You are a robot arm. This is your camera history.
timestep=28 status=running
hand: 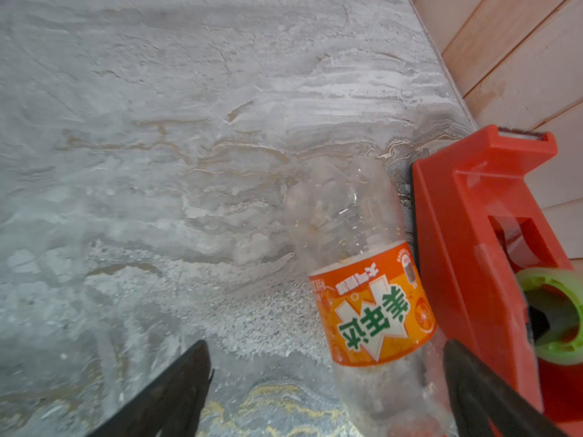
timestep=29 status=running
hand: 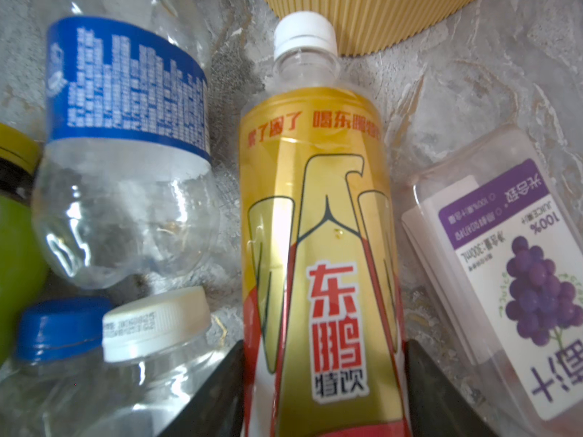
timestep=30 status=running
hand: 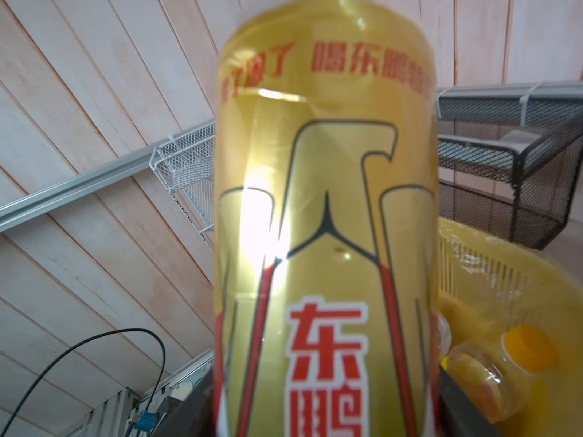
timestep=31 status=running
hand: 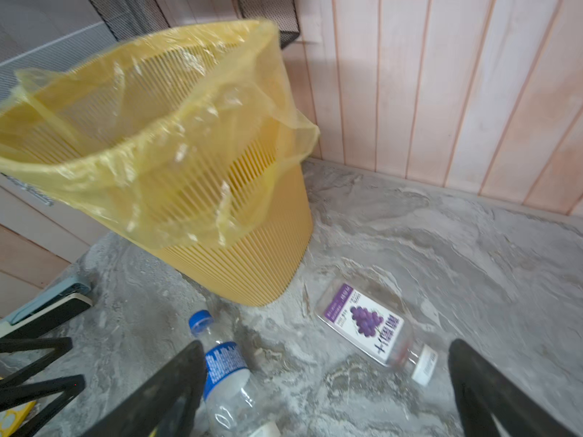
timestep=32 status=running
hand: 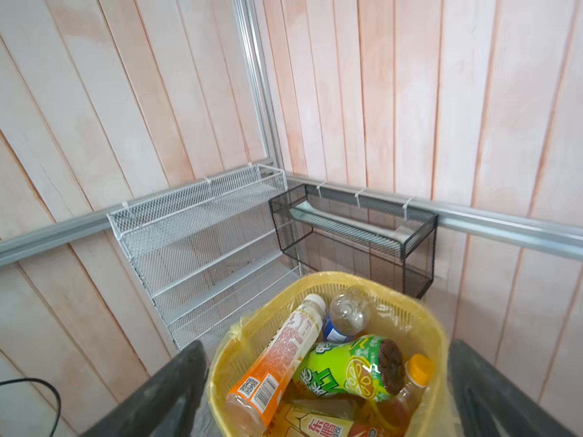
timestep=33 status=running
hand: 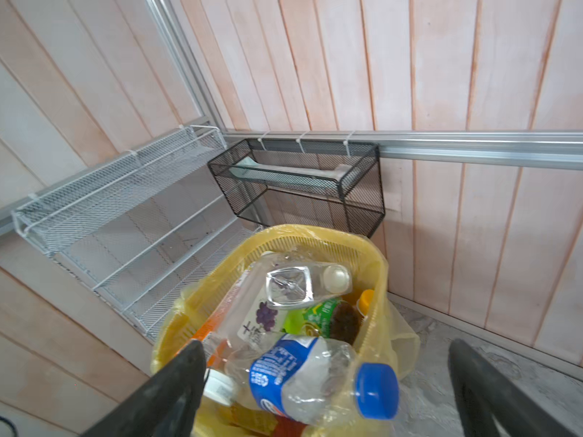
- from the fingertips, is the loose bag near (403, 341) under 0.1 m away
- nope
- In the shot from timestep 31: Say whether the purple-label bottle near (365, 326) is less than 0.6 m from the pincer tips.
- yep
